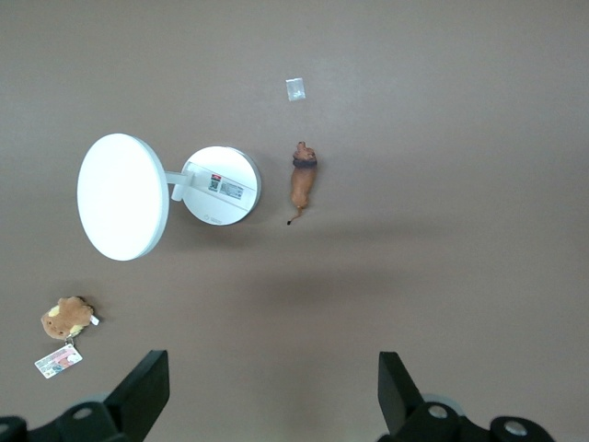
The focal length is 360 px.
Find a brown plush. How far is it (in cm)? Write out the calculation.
Position in the image: (64, 321)
Edge pixels: (55, 306), (80, 331)
Apparent span = sqrt((80 - 55)^2 + (331 - 306)^2) = 35 px
Real span ≈ 5.8 cm
Distance = focal length * real span / apparent span = 360 * 5.8 / 35 = 59.7 cm
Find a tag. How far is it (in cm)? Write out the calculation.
Position in the image: (66, 356)
Edge pixels: (40, 371), (77, 351)
Apparent span = sqrt((77 - 40)^2 + (371 - 351)^2) = 42 px
Real span ≈ 7.9 cm
Distance = focal length * real span / apparent span = 360 * 7.9 / 42 = 67.7 cm
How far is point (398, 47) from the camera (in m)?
0.502
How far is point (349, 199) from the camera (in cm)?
54.9
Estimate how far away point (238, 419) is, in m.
0.642
